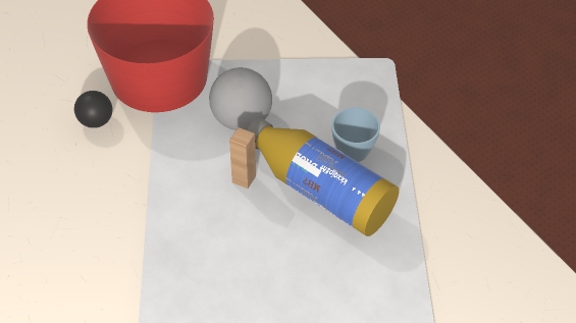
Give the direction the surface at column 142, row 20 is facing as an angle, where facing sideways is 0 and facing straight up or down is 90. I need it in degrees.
8 degrees
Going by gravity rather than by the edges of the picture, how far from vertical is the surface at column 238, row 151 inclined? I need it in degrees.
0 degrees
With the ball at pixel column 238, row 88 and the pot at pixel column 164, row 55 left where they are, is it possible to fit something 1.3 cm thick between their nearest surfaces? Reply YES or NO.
YES
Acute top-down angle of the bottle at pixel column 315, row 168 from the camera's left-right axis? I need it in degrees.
39 degrees
